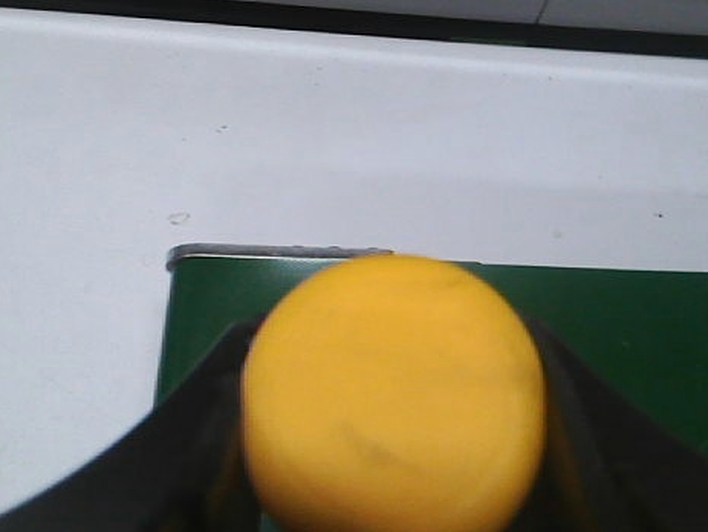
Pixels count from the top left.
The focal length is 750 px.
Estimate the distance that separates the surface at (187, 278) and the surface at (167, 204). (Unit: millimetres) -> Close to 97mm.
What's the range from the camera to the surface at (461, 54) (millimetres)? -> 398mm from the camera.
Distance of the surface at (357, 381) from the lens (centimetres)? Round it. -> 10cm, roughly.
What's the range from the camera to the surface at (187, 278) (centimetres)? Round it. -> The camera is 26cm from the surface at (187, 278).
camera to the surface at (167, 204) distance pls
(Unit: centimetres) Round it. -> The surface at (167, 204) sits about 35cm away.
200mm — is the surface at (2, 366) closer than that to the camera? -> no
